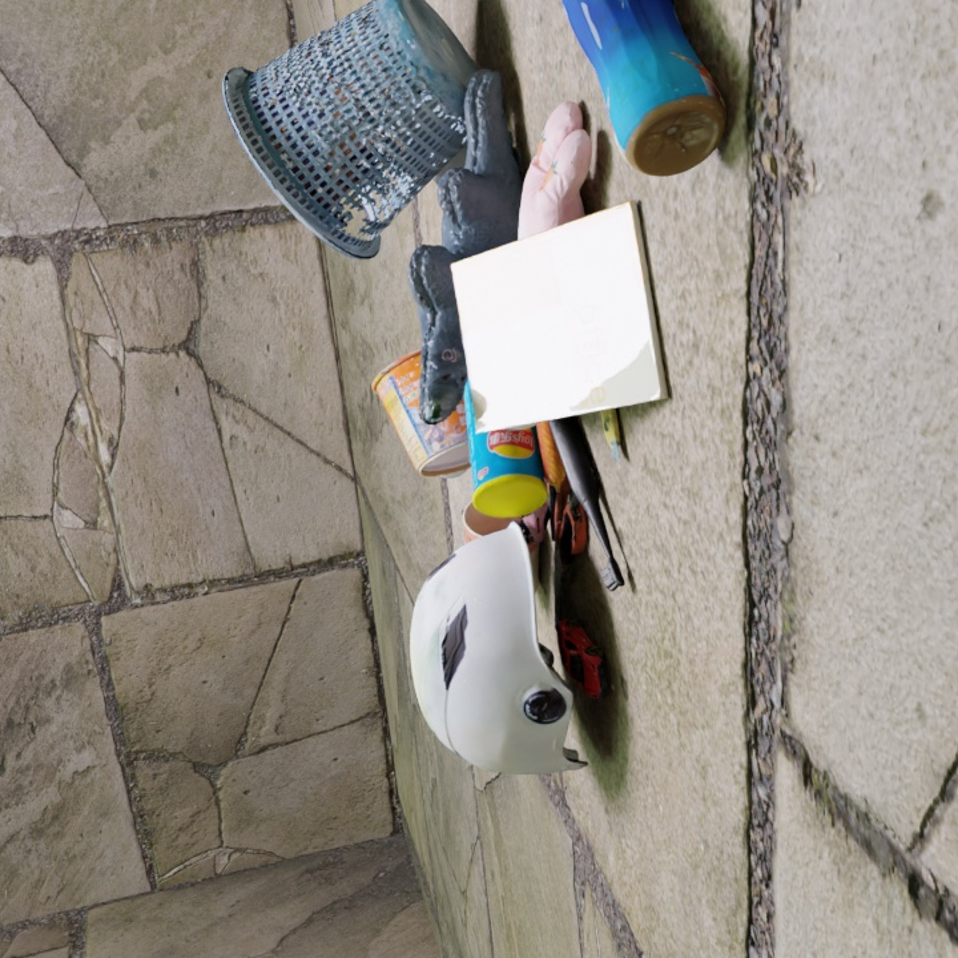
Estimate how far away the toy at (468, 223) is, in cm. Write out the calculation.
Endpoints: (486, 69), (427, 422)
Physical span: about 32.5 cm
Apparent span = sqrt((486 - 427)^2 + (422 - 69)^2) = 358 px
Focal length: about 1220 px
Depth = focal length * physical span / apparent span = 1220 * 32.5 / 358 = 110.8 cm
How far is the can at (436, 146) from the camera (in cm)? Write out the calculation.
Endpoints: (462, 115), (421, 187)
Physical span: about 9.0 cm
Apparent span = sqrt((462 - 421)^2 + (187 - 115)^2) = 83 px
Depth = focal length * physical span / apparent span = 1220 * 9.0 / 83 = 132.3 cm
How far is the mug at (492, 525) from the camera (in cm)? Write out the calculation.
Endpoints: (464, 534), (549, 534)
Physical span: about 9.4 cm
Apparent span = 549 - 464 = 85 px
Depth = focal length * physical span / apparent span = 1220 * 9.4 / 85 = 134.9 cm
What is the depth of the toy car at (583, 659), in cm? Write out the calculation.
Endpoints: (563, 620), (598, 698)
Physical span: about 8.4 cm
Apparent span = sqrt((598 - 563)^2 + (698 - 620)^2) = 85 px
Depth = focal length * physical span / apparent span = 1220 * 8.4 / 85 = 120.6 cm
